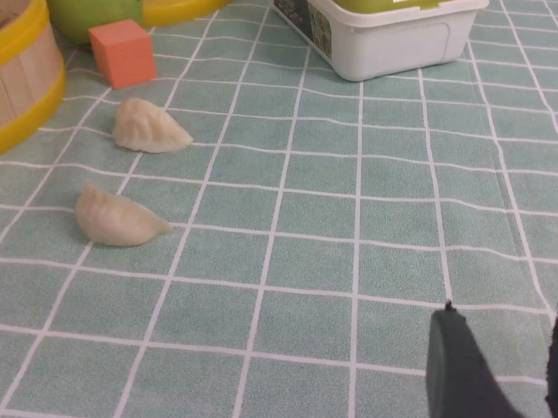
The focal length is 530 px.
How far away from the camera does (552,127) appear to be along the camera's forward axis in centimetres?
37.6

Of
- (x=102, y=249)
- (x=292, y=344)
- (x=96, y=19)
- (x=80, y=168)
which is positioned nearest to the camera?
(x=292, y=344)

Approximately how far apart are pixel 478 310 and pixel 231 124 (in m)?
0.20

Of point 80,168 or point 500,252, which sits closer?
point 500,252

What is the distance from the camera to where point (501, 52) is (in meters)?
0.46

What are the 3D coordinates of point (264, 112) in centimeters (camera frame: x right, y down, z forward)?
(-1.0, -6.9, 38.2)

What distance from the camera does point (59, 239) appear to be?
0.29 meters

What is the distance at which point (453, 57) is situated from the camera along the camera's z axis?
1.421 ft

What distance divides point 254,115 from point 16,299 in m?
0.20

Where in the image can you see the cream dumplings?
(115,219)

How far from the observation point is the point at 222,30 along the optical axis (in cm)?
47.0

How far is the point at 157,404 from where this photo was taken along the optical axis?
22.4 cm

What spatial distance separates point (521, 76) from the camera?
427 mm

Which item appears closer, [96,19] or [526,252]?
[526,252]

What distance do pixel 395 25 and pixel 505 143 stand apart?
114 mm

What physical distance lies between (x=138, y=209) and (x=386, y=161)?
0.16 meters

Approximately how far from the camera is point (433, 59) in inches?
16.83

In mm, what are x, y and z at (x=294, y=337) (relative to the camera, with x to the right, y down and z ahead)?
(7, 60, 249)
